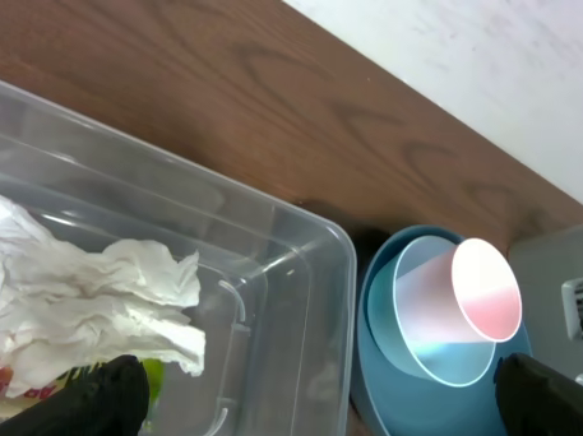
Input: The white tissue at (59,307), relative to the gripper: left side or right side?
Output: Hmm, left.
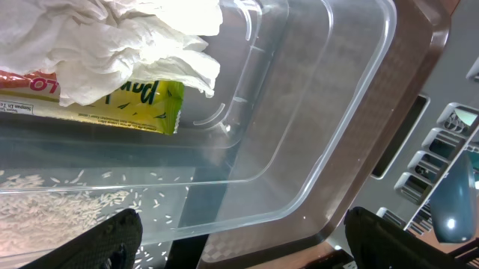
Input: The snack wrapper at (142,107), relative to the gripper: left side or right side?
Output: Hmm, left.
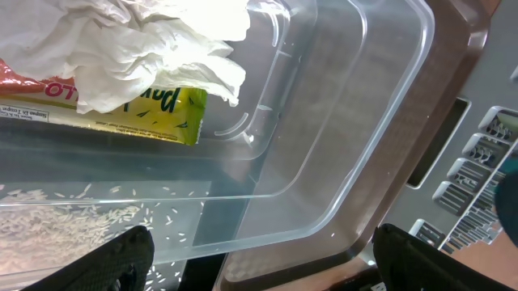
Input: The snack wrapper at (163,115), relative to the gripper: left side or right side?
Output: Hmm, left.
